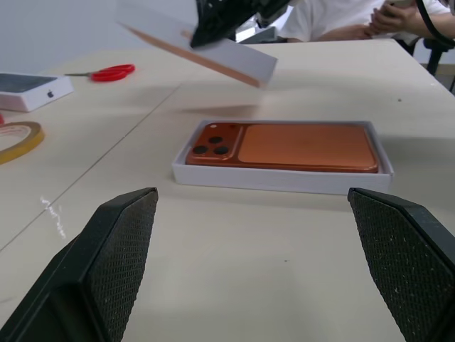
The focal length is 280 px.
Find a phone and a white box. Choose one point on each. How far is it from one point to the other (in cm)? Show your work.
Phone: pixel (274, 152), depth ≈ 24.2 cm
White box: pixel (334, 183), depth ≈ 21.8 cm
Offset in the image plane ≈ 5.0 cm
Depth offset = 24.2 - 21.8 = 2.4 cm
Straight-line distance = √(offset in the image plane² + depth offset²) = √(5.0² + 2.4²) = 5.5 cm
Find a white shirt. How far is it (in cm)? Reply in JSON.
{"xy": [313, 18], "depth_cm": 106.0}
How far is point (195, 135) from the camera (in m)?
0.29
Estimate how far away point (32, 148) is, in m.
0.33
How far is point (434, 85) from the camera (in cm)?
39.3
